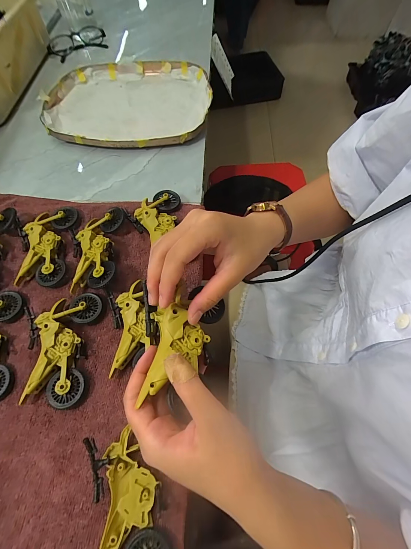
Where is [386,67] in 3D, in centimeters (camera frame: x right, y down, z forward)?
(113.7, -129.9, 162.4)

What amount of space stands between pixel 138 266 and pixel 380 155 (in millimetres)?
285

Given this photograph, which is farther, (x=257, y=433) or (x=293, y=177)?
(x=293, y=177)

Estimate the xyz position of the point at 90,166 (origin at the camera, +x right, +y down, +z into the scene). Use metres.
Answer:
(-0.188, -0.177, 0.423)

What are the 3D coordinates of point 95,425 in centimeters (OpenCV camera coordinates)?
(-10.7, 14.6, 25.0)

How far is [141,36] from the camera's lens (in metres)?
0.65

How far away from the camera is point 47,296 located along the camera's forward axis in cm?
31.1

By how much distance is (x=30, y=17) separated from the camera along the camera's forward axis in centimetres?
48.9

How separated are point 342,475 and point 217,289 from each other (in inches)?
11.20

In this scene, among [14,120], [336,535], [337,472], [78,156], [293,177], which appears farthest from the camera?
[293,177]

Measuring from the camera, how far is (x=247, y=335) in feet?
1.43

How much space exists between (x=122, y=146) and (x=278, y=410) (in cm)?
47.2

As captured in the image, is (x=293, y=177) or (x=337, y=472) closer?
(x=337, y=472)

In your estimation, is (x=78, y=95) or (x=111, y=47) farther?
(x=111, y=47)

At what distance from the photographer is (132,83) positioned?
51.9 cm

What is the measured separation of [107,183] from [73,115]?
182 mm

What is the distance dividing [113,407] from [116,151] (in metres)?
0.38

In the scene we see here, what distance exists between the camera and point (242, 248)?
0.21 meters

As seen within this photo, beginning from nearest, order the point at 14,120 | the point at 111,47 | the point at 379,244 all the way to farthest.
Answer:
the point at 379,244, the point at 14,120, the point at 111,47

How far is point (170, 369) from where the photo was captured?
18.4 cm

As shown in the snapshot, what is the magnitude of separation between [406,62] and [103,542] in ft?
7.96

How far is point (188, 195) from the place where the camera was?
393mm

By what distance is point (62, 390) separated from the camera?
25.0 centimetres
